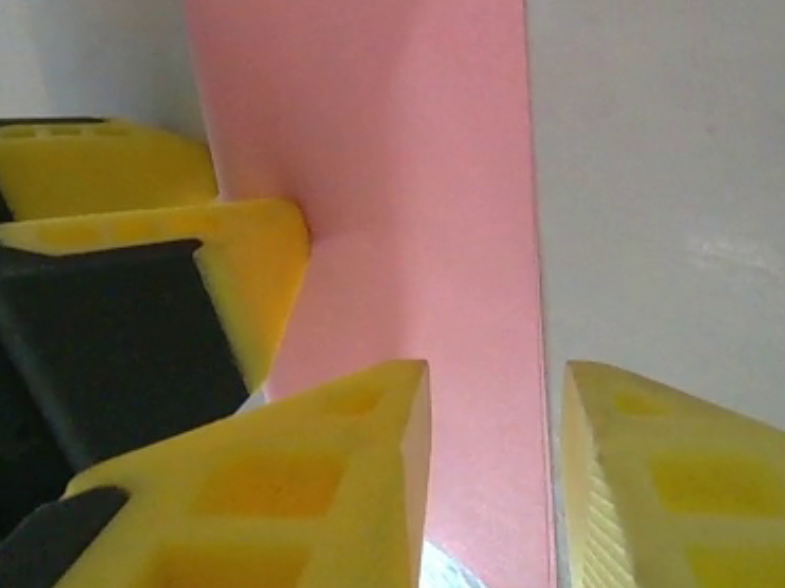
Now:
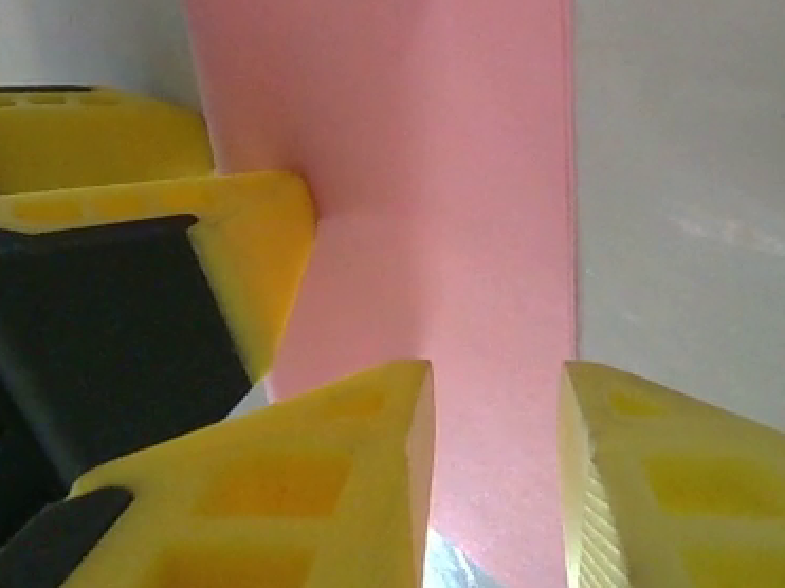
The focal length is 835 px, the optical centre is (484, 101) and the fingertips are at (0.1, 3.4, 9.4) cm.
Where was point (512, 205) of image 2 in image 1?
[485, 222]
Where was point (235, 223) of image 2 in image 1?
[237, 246]
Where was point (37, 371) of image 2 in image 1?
[58, 379]
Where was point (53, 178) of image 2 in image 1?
[72, 204]
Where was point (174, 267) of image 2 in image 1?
[181, 287]
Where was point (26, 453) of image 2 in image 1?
[47, 452]
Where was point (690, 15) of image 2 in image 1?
[627, 47]
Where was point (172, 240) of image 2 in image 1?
[179, 262]
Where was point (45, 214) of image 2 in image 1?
[67, 238]
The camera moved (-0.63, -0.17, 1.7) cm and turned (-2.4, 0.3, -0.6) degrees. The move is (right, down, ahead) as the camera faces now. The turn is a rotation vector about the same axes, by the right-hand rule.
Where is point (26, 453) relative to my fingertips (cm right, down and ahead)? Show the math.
Match in image 1: (47, 452)
Lens distortion: small
Without the rotation = (47, 452) rotated by (2.4, -0.3, 0.6) degrees = (45, 408)
Parallax in y = 408 - 453 = -45 px
Pixels from centre = 408 - 101 = 307 px
Depth = (focal length × move down - pixels from centre × move ahead) / parallax = (835 × (-0.17) - 307 × 1.7) / (-45) = (-141.95 - 521.9) / (-45) = -663.85 / (-45) = 14.8 cm
Right of the camera = (x - centre x) × depth / focal length = (26 - 484) × 14.8 / 835 = -8.1 cm
Down from the camera = (y - centre y) × depth / focal length = (453 - 101) × 14.8 / 835 = 6.2 cm
Offset = (right, down, depth) - fingertips = (-8.1, 6.2, 14.8) - (0.1, 3.4, 9.4) = (-8.2, 2.8, 5.4) cm
Would closing now pinch that exact spot? no
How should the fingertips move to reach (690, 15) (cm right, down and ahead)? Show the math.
Match in image 1: (627, 47)
Lens distortion: small
Without the rotation = (627, 47) rotated by (2.4, -0.3, 0.6) degrees = (624, 13)
Parallax in x = 624 - 690 = -66 px
Pixels from centre = 624 - 484 = 140 px
Depth = (focal length × move right - pixels from centre × move ahead) / parallax = (835 × (-0.63) - 140 × 1.7) / (-66) = (-526.05 - 238) / (-66) = -764.05 / (-66) = 11.6 cm
Right of the camera = (x - centre x) × depth / focal length = (690 - 484) × 11.6 / 835 = 2.9 cm
Down from the camera = (y - centre y) × depth / focal length = (15 - 101) × 11.6 / 835 = -1.2 cm
Offset = (right, down, depth) - fingertips = (2.9, -1.2, 11.6) - (0.1, 3.4, 9.4) = (2.8, -4.6, 2.2) cm
Would closing now pinch that exact spot? no
